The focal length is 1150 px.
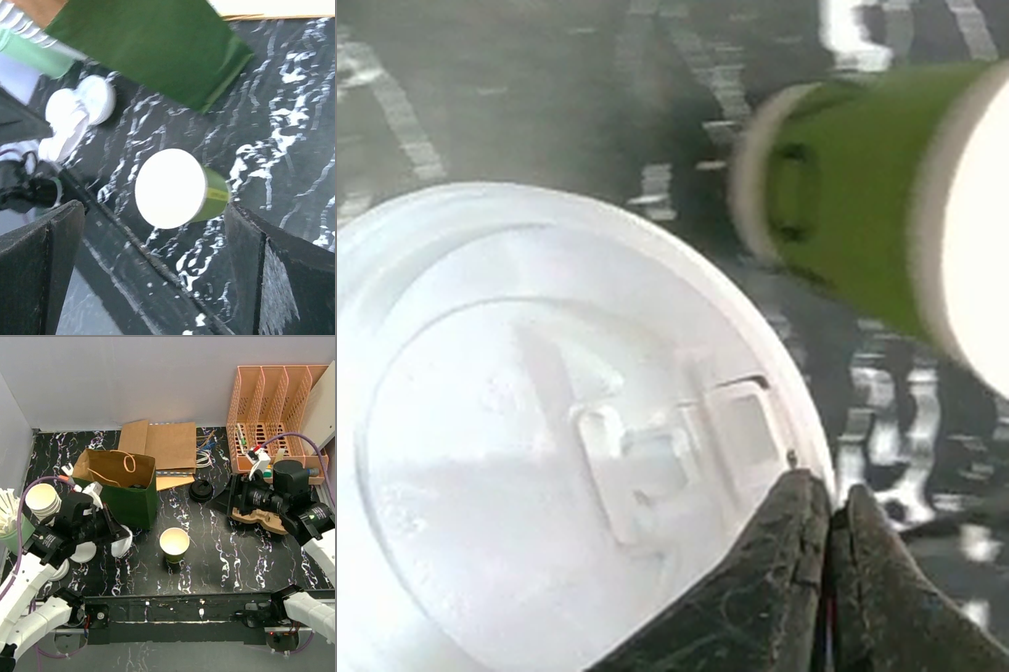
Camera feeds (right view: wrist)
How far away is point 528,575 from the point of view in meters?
0.152

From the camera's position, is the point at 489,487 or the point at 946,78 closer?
the point at 489,487

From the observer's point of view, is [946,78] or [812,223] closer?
[946,78]

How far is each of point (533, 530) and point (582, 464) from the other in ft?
0.036

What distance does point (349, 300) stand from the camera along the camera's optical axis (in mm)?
153

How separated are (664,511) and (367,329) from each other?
0.044 m

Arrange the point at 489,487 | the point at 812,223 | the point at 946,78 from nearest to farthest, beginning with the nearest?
the point at 489,487 → the point at 946,78 → the point at 812,223

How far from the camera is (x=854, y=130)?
28.8 cm

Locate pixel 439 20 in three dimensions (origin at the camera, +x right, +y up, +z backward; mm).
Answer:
(-56, 77, -292)

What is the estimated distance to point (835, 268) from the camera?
0.296 meters

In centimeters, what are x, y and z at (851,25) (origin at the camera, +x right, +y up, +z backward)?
(5.6, 9.6, -35.1)

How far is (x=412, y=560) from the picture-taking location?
0.506ft

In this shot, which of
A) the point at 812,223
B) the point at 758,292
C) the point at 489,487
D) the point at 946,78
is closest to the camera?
the point at 489,487

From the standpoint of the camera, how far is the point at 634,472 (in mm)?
148

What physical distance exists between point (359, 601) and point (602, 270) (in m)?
0.054

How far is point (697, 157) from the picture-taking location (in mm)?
335

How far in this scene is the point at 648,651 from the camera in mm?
86

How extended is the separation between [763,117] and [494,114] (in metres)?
0.079

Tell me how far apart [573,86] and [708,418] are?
18.6 centimetres

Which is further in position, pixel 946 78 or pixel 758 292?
pixel 758 292

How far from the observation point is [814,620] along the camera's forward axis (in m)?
0.097

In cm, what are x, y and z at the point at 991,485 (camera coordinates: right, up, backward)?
(12.4, -5.8, -43.1)

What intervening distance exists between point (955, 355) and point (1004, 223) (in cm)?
3.2
